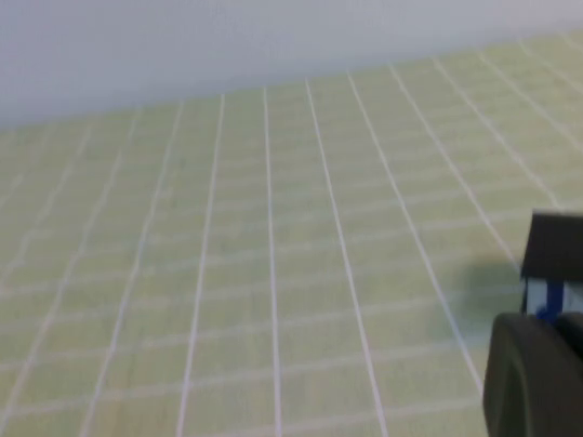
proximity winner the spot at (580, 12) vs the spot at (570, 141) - the spot at (570, 141)
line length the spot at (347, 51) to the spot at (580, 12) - 0.266 meters
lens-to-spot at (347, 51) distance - 0.754 meters
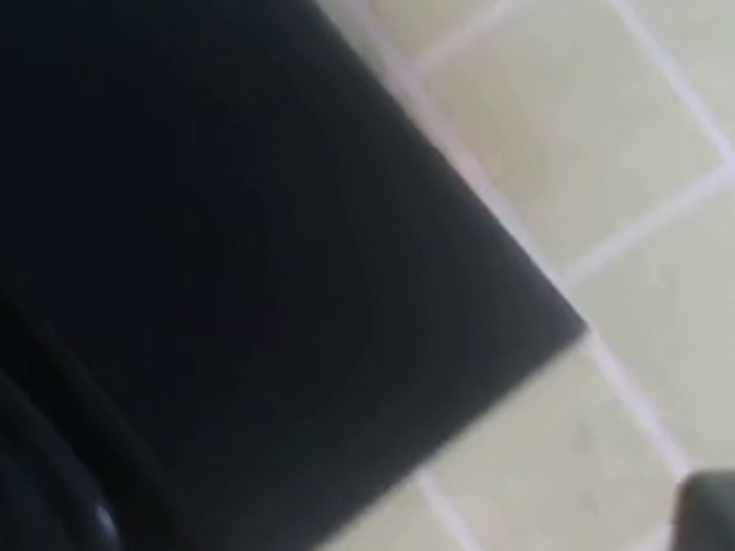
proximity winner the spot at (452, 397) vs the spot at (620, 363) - the spot at (452, 397)
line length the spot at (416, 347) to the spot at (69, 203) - 0.063 meters
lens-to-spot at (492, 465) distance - 0.304 meters
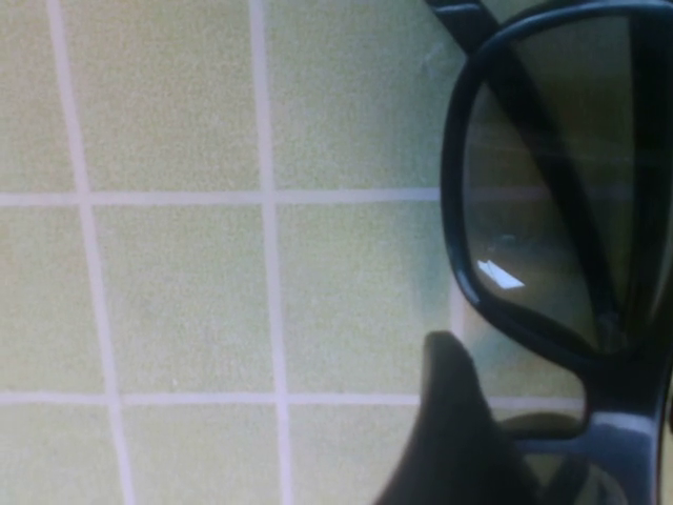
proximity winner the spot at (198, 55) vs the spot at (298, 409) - the spot at (198, 55)
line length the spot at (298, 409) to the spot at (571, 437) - 0.065 meters
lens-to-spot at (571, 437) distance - 0.147 meters
